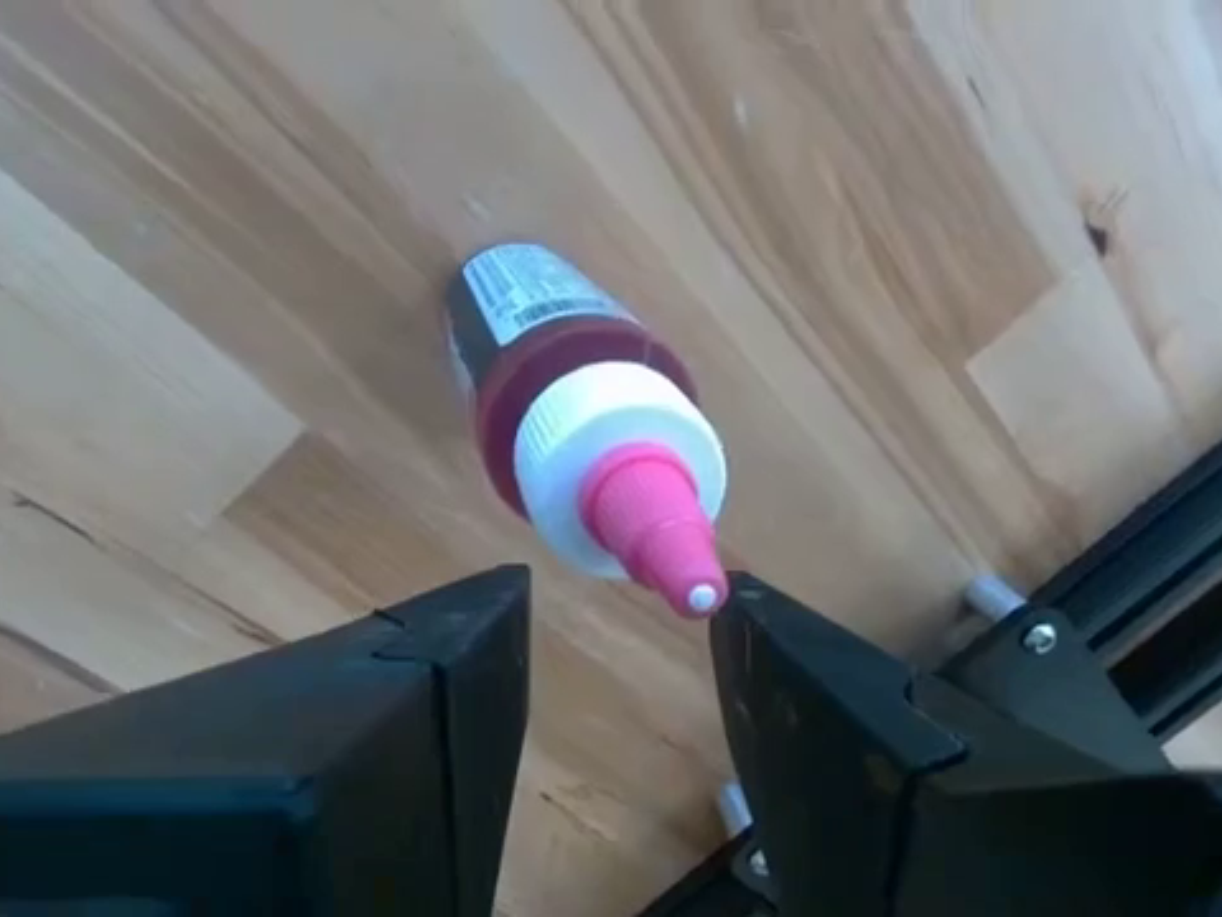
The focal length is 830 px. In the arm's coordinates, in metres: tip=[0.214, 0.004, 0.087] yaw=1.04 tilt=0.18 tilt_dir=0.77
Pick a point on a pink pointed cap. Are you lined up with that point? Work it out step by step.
Pink pointed cap: pixel (642, 513)
Spot straight below the gripper: (630, 591)
Offset right in the picture ≈ -0.002 m
Offset up in the picture ≈ 0.016 m
Picture right, in the arm's axes = (cos(yaw), sin(yaw)) = (cos(1.04), sin(1.04)) = (0.506, 0.862)
Picture up, in the arm's axes = (-sin(yaw), cos(yaw)) = (-0.862, 0.506)
Move = offset right × picture right + offset up × picture up = -0.002 × (0.506, 0.862) + 0.016 × (-0.862, 0.506) = (-0.015, 0.006) m
New position = tip + move = (0.214, 0.004) + (-0.015, 0.006) = (0.199, 0.010) m
Distance to move = √((-0.015)² + 0.006²) = 0.016 m
Lined up (within 0.02 m)? 0.016 < 0.02, so yes
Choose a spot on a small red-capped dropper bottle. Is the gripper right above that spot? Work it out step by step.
Small red-capped dropper bottle: pixel (596, 436)
Spot straight below the gripper: (630, 591)
Offset right in the picture ≈ -0.005 m
Offset up in the picture ≈ 0.022 m
Picture right, in the arm's axes = (cos(yaw), sin(yaw)) = (cos(1.04), sin(1.04)) = (0.506, 0.862)
Picture up, in the arm's axes = (-sin(yaw), cos(yaw)) = (-0.862, 0.506)
Move = offset right × picture right + offset up × picture up = -0.005 × (0.506, 0.862) + 0.022 × (-0.862, 0.506) = (-0.021, 0.007) m
New position = tip + move = (0.214, 0.004) + (-0.021, 0.007) = (0.193, 0.011) m
Distance to move = √((-0.021)² + 0.007²) = 0.022 m
Lined up (within 0.02 m)? 0.022 ≥ 0.02, so no
